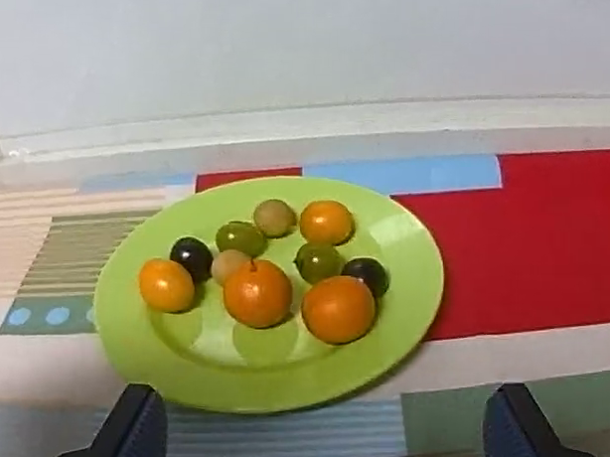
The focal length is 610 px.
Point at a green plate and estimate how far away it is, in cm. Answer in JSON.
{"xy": [203, 359], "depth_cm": 33.4}
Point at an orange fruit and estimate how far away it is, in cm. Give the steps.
Location: (341, 309)
Edge pixels: (306, 326), (371, 293)
Size in the image = sqrt((371 - 306)**2 + (326 - 293)**2) = 73 px
Physical size ~ 3.9 cm
Distance from the camera = focal length * physical size / size in the image = 610 * 3.9 / 73 = 32.6 cm
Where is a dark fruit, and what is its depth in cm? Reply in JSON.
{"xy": [192, 255], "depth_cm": 38.3}
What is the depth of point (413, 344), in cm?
31.6
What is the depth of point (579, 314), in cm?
34.8
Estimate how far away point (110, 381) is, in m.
0.33
